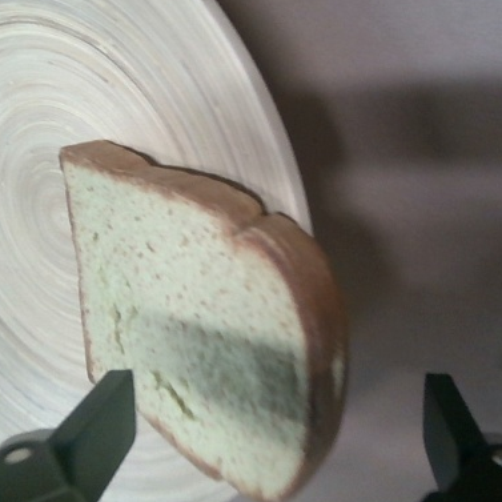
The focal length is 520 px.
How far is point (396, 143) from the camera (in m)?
0.186
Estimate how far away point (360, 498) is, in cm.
24.0
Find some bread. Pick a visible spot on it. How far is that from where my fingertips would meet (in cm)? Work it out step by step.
Where the fingertips would meet: at (285, 388), depth ≈ 16.4 cm
Bread: at (195, 318), depth ≈ 17.3 cm
Forward = object depth - fingertip depth = 17.3 - 16.4 = 0.9 cm
Right of the fingertips ≈ -3.1 cm
Down from the fingertips ≈ -2.0 cm
Straight-line distance = √(forward² + right² + down²) = √(0.9² + (-3.1)² + (-2.0)²) = 3.8 cm
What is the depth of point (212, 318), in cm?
16.7
